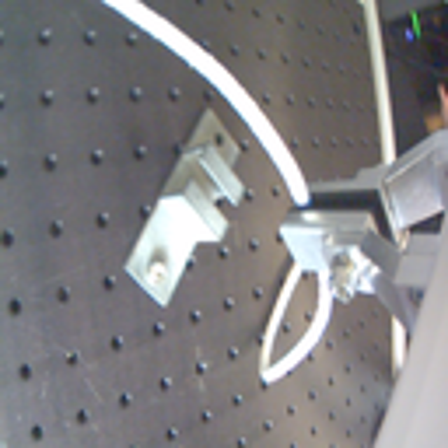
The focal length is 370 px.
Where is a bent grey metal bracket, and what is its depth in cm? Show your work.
Pixel: (187, 215)
Edge pixels: (163, 197), (226, 228)
Size in pixels = √((226 - 163)² + (228 - 197)²) = 70 px
Actual size ≈ 3.6 cm
Depth = focal length × actual size / size in pixels = 370 × 3.6 / 70 = 19.0 cm
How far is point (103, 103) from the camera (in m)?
0.187
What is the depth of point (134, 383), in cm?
19.2
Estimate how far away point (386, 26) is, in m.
0.387
